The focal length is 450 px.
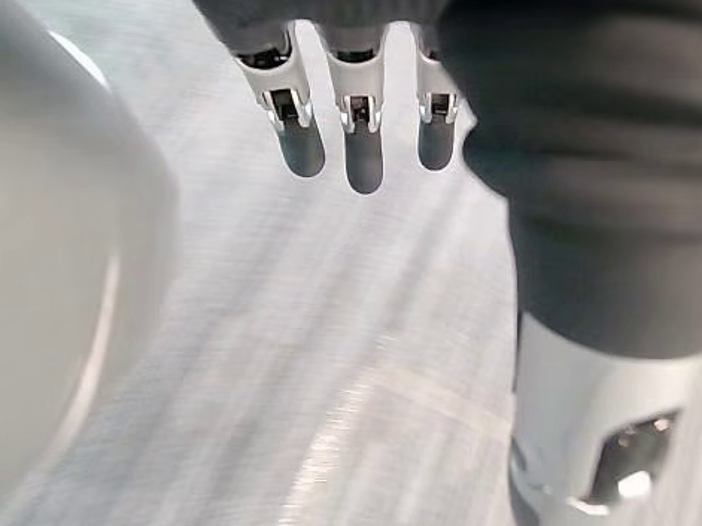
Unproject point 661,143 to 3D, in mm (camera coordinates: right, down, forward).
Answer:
(32, -12, 43)

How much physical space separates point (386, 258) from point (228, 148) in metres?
0.277

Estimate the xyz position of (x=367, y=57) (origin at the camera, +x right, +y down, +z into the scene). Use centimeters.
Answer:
(0.5, -6.5, 14.0)

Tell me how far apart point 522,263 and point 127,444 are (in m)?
0.568

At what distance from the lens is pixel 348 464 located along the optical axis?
66.4 cm

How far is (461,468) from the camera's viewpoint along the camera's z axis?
2.566 feet

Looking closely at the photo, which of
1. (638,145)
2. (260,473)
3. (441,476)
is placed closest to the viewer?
(638,145)

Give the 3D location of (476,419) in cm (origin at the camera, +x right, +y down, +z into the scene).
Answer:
(22.6, 28.0, 79.8)

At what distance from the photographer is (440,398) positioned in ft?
2.471

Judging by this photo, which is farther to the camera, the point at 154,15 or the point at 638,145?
the point at 154,15

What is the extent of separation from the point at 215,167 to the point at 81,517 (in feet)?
1.317

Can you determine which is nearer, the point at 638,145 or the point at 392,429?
the point at 638,145

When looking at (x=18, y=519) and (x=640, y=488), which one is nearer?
(x=640, y=488)

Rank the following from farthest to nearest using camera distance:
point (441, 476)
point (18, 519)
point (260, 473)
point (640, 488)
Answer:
point (441, 476) > point (260, 473) > point (18, 519) > point (640, 488)

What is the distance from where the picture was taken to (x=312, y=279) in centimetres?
62.8

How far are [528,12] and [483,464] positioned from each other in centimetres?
89.2

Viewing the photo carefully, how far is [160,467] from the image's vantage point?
0.538 metres

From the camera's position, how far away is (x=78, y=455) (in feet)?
1.633

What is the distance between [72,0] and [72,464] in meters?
0.480

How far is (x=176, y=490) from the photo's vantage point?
547 millimetres

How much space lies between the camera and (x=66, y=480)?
0.493 metres

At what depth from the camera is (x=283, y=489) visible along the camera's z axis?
61.4 centimetres

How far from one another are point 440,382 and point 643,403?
0.726 metres
